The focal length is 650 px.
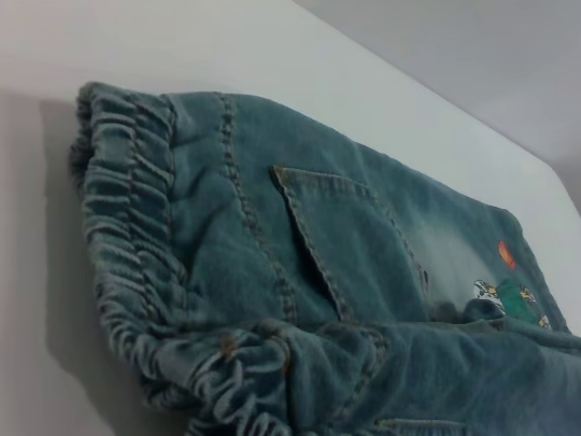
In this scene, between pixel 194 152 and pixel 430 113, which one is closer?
pixel 194 152

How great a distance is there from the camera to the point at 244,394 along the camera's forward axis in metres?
0.203

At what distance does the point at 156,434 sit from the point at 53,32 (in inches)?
6.75

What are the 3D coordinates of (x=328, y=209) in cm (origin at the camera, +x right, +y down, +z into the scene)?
(2.1, -0.5, 36.5)

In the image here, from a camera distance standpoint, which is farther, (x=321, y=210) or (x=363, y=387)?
(x=321, y=210)

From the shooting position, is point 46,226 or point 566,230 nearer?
point 46,226

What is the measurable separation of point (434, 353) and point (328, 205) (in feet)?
0.340

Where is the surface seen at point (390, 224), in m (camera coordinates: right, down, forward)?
(0.062, 0.004, 0.413)

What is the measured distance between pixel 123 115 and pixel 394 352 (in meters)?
0.145

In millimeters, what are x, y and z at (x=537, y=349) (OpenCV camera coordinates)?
(142, 76, 384)

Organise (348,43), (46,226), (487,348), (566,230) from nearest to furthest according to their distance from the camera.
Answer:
1. (46,226)
2. (487,348)
3. (348,43)
4. (566,230)

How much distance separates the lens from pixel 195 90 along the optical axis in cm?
33.9

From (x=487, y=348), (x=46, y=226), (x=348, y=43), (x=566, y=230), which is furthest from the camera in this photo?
(x=566, y=230)

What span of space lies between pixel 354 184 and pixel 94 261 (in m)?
0.211

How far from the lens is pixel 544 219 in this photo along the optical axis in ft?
2.508

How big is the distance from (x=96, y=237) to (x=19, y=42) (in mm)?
94

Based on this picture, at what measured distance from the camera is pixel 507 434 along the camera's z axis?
1.179 feet

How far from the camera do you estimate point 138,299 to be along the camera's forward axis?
0.221m

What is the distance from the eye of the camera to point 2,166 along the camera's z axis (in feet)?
0.743

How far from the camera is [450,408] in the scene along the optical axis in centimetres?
31.7

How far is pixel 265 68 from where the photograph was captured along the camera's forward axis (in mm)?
411

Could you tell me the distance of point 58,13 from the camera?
0.943 ft

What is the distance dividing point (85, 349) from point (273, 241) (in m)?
0.110
